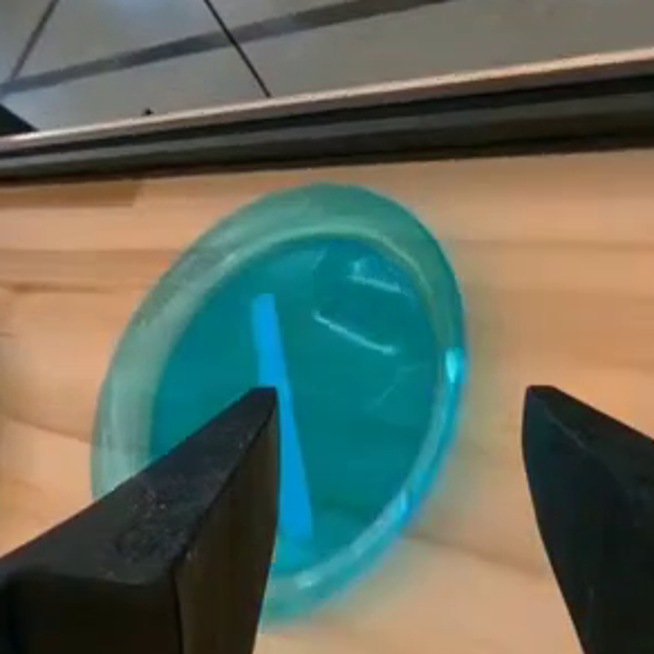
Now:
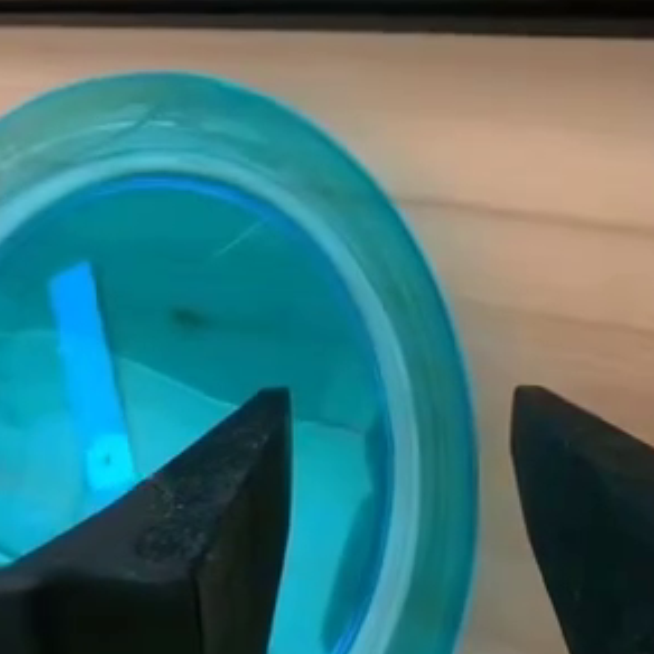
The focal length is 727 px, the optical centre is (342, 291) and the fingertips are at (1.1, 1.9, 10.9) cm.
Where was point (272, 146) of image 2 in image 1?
[375, 219]
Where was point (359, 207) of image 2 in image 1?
[420, 246]
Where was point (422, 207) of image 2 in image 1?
[455, 243]
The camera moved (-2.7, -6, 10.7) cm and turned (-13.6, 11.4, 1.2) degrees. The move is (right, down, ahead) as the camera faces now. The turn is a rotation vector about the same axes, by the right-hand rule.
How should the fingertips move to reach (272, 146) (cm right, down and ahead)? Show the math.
Match in image 1: (375, 219)
Lens distortion: small
Corrected for the turn = (375, 219) rotated by (13.6, -11.4, -1.2) degrees = (223, 35)
Parallax in y = 35 − 146 = -111 px
Pixels from centre = 35 − 291 = -256 px
Depth = (focal length × move down − pixels from centre × move ahead) / parallax = (727 × (-6) − (-256) × 10.7) / (-111) = (-4362 − (-2739.2)) / (-111) = -1622.8 / (-111) = 14.6 cm
Right of the camera = (x − centre x) × depth / focal length = (272 − 342) × 14.6 / 727 = -1.4 cm
Down from the camera = (y − centre y) × depth / focal length = (146 − 291) × 14.6 / 727 = -2.9 cm
From the fingertips = (right, down, depth) − fingertips = (-1.4, -2.9, 14.6) − (1.1, 1.9, 10.9) = (-2.5, -4.8, 3.7) cm
Between the fingers? no
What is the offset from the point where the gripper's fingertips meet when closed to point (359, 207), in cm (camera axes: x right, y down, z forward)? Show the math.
Match in image 1: (420, 246)
Lens distortion: small
Corrected for the turn = (420, 246) rotated by (13.6, -11.4, -1.2) degrees = (272, 66)
Parallax in y = 66 − 207 = -141 px
Pixels from centre = 66 − 291 = -225 px
Depth = (focal length × move down − pixels from centre × move ahead) / parallax = (727 × (-6) − (-225) × 10.7) / (-141) = (-4362 − (-2407.5)) / (-141) = -1954.5 / (-141) = 13.9 cm
Right of the camera = (x − centre x) × depth / focal length = (359 − 342) × 13.9 / 727 = 0.3 cm
Down from the camera = (y − centre y) × depth / focal length = (207 − 291) × 13.9 / 727 = -1.6 cm
From the fingertips = (right, down, depth) − fingertips = (0.3, -1.6, 13.9) − (1.1, 1.9, 10.9) = (-0.8, -3.5, 3.0) cm
Between the fingers? no
